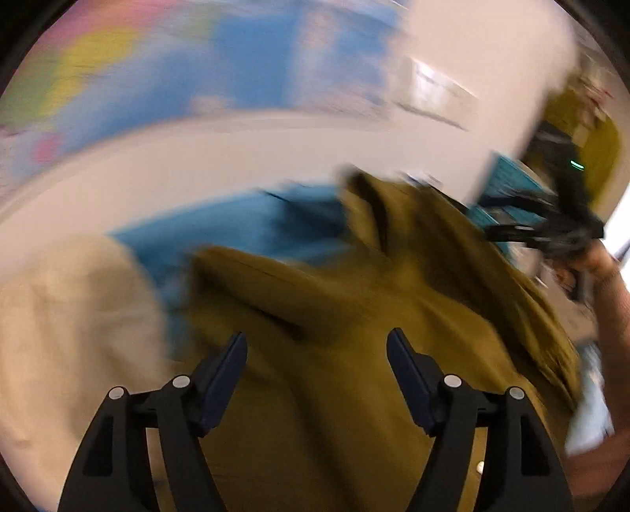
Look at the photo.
The depth gap between the spot at [178, 118] and the farther spot at [209, 244] is 93 mm.
In camera coordinates, the spot at [337, 78] has a depth of 237 mm.
The spot at [199, 236] sits 270 mm from the camera.
The real-world distance between the spot at [178, 118] and the spot at [493, 159] is approximately 874 mm.
Of the two, the spot at [365, 99] and the spot at [493, 159], the farther is the spot at [493, 159].
